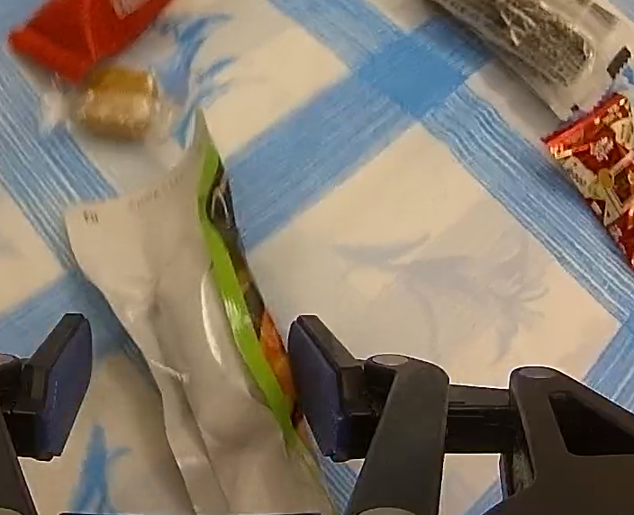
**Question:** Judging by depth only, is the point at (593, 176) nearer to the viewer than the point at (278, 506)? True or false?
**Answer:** False

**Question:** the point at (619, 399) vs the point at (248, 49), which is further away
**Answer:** point at (248, 49)

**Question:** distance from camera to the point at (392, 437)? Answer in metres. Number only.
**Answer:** 0.080

